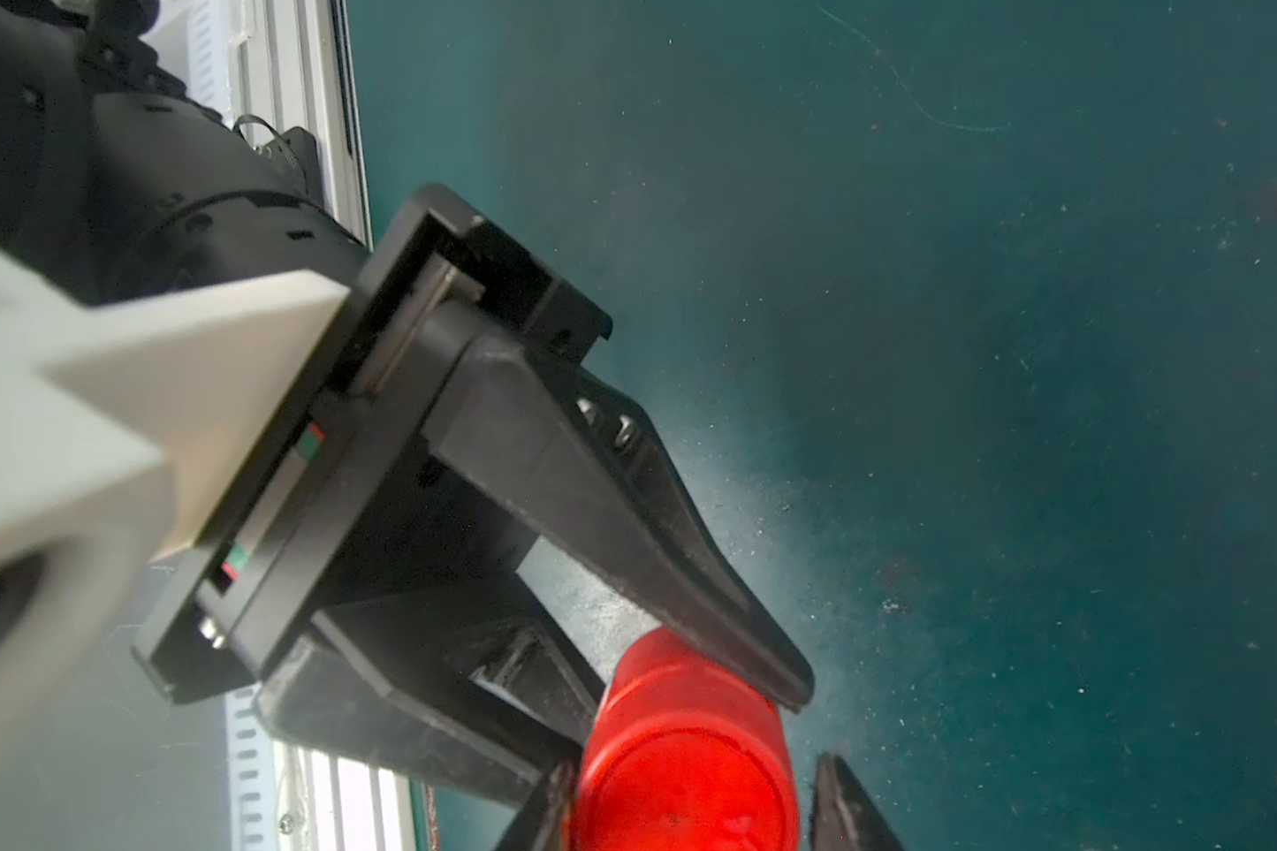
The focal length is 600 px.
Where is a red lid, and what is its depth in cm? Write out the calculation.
Pixel: (685, 832)
Edges: (585, 755), (799, 834)
Span in the image = sqrt((799 - 585)**2 + (834 - 755)**2) = 228 px
Real span ~ 3.1 cm
Distance = focal length * real span / span in the image = 600 * 3.1 / 228 = 8.2 cm
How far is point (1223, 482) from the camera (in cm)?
21.9
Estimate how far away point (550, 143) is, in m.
0.342
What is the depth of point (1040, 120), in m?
0.254
